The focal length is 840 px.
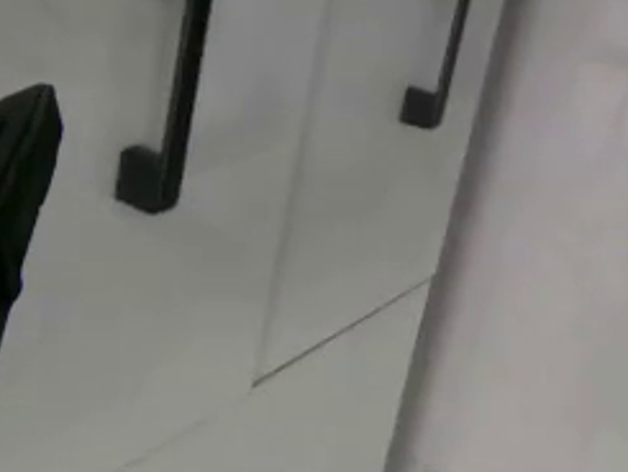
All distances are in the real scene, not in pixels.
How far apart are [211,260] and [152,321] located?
0.034 meters

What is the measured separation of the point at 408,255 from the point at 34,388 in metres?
0.237

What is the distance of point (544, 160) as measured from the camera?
24.74 inches

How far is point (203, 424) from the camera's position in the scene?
1.276 feet

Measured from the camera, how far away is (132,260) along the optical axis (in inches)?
12.30

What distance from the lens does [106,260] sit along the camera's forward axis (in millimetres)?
302

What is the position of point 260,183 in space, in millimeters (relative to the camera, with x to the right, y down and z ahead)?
(-22, -22, 352)

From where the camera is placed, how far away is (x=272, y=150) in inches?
13.76

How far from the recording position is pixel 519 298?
2.184 ft

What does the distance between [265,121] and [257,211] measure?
0.041 m

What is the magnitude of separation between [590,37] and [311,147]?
1.029 feet

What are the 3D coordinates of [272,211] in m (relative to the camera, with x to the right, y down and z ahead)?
(-0.017, -0.011, 0.366)

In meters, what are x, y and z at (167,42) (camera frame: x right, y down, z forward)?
(-0.049, -0.066, 0.284)

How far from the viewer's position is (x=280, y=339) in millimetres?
409

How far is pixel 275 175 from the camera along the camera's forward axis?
35.8 cm

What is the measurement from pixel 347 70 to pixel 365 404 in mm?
223

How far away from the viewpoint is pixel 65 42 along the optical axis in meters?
0.253

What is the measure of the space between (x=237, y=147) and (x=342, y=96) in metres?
0.065
